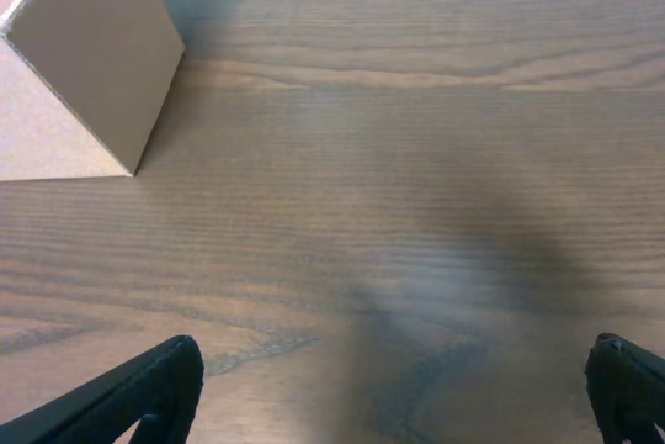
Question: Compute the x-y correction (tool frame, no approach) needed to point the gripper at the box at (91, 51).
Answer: 16.3 cm to the left, 6.5 cm up

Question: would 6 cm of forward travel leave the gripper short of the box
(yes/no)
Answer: yes

